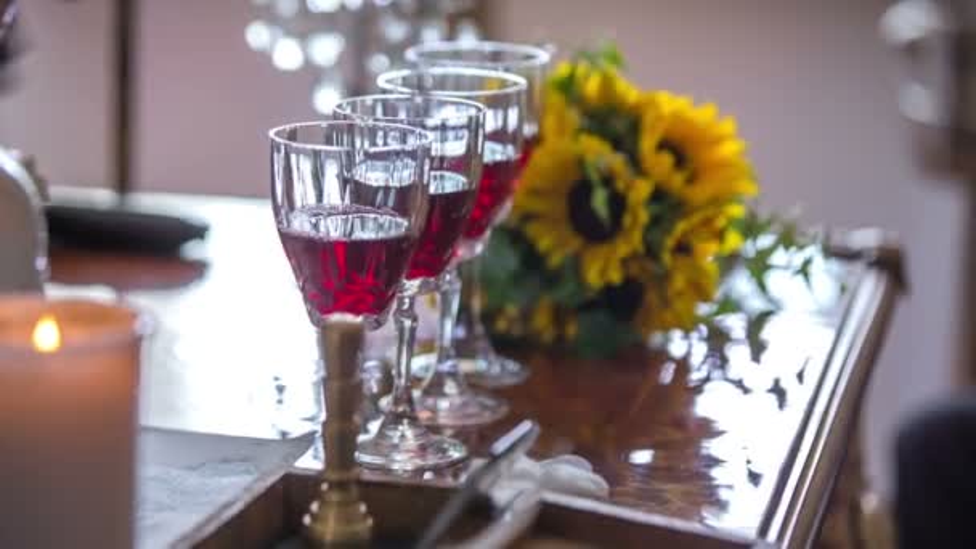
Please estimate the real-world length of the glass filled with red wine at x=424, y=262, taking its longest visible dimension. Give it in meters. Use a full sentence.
Taking its longest dimension, the glass filled with red wine at x=424, y=262 measures about 0.182 m.
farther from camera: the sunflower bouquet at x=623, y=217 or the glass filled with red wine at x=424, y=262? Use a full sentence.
Comparing how far the sunflower bouquet at x=623, y=217 and the glass filled with red wine at x=424, y=262 are from the camera, the farther is the sunflower bouquet.
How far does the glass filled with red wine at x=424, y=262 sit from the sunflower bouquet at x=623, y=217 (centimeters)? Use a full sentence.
The segment joining the sunflower bouquet at x=623, y=217 and the glass filled with red wine at x=424, y=262 has a length of 24.7 cm.
